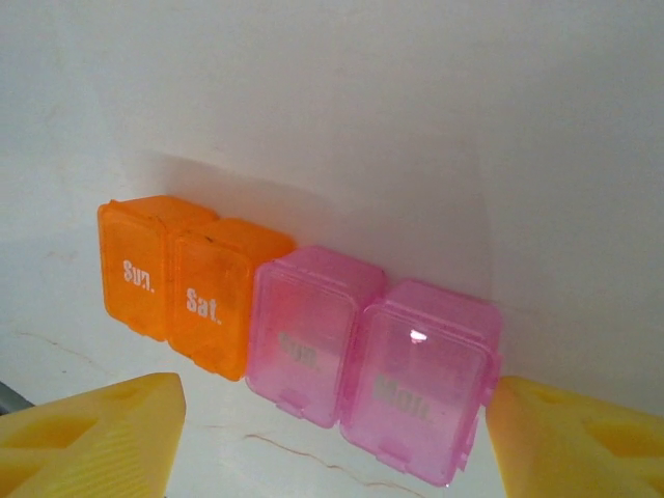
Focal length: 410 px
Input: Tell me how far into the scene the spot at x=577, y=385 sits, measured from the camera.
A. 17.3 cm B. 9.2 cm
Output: B. 9.2 cm
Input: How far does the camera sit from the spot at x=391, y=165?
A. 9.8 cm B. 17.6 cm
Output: A. 9.8 cm
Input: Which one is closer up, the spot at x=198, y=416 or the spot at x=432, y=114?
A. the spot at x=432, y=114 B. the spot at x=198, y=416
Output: A. the spot at x=432, y=114
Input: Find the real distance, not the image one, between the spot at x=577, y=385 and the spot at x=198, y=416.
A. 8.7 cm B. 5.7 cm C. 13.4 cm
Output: C. 13.4 cm
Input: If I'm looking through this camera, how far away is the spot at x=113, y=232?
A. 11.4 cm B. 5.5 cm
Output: A. 11.4 cm
